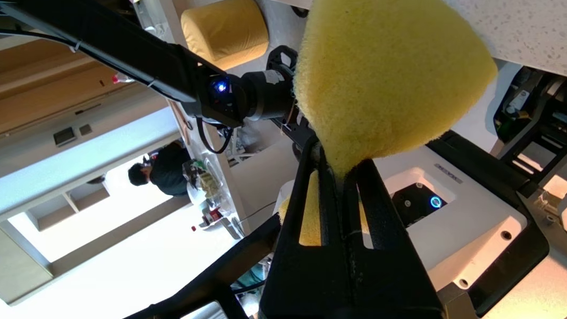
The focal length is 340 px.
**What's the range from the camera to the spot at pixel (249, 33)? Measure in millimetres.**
2257 mm.

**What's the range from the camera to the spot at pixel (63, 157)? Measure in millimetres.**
3128 mm.

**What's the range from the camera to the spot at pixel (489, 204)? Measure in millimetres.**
385 mm.

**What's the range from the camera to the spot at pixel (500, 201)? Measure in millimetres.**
393 mm.

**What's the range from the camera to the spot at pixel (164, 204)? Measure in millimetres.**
4091 mm.

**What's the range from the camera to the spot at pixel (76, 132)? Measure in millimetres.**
3230 mm.

